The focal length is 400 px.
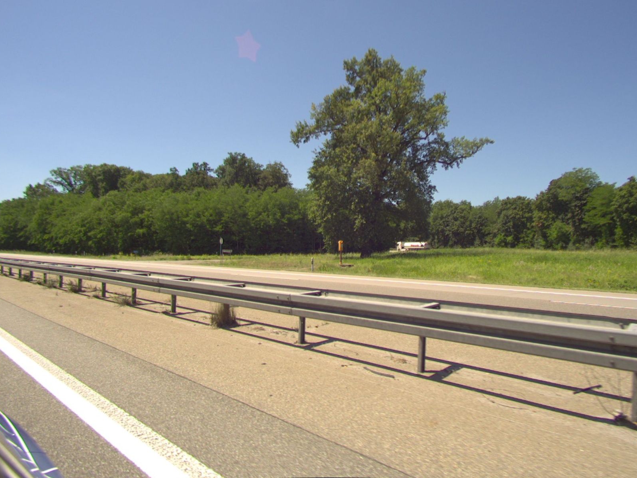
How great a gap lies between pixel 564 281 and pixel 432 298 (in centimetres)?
1419

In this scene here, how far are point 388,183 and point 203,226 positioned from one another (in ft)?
158

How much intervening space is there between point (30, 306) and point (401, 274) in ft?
73.0

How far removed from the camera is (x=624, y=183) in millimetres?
77108

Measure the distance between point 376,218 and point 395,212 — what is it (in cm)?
638

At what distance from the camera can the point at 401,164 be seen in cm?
3905

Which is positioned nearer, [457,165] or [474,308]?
[474,308]

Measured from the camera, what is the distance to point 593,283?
2103cm

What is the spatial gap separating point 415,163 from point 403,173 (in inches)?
196

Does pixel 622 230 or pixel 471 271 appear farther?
pixel 622 230

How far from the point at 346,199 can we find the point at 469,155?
534 inches

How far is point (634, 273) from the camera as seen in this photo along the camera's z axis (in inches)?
862

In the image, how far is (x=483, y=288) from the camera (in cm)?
1784

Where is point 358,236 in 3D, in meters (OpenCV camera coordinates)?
(4.36, -0.30, 41.94)

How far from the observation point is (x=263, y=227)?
80098 millimetres

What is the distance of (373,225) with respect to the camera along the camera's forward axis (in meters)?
45.6

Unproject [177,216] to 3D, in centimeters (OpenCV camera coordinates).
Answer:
(-2832, -451, 8107)

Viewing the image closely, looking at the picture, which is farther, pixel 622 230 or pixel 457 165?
pixel 622 230

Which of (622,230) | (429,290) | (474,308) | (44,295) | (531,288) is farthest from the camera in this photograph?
(622,230)

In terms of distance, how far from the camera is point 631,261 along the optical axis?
82.3ft

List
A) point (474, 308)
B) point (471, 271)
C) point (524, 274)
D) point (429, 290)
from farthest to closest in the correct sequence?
1. point (471, 271)
2. point (524, 274)
3. point (429, 290)
4. point (474, 308)

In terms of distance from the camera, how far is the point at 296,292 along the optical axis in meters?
13.9

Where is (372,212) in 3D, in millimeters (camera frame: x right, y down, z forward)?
(5723, -2733, 41288)
